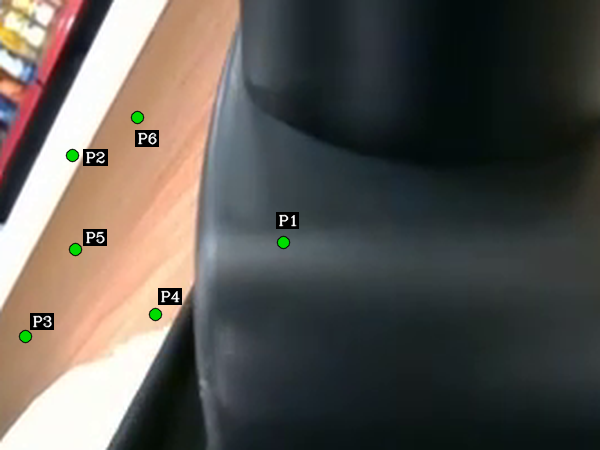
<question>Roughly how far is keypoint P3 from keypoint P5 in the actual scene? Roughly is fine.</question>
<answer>Roughly 0.10 m in a straight line.</answer>
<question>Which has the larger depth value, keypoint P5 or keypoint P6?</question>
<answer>Keypoint P5 is further.</answer>
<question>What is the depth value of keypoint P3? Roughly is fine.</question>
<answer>0.48 m or so.</answer>
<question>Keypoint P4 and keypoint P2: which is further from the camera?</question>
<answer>It would be keypoint P4.</answer>
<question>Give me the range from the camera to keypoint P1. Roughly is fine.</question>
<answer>About 0.05 m.</answer>
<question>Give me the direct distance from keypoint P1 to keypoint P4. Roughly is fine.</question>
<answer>That's roughly 0.55 m.</answer>
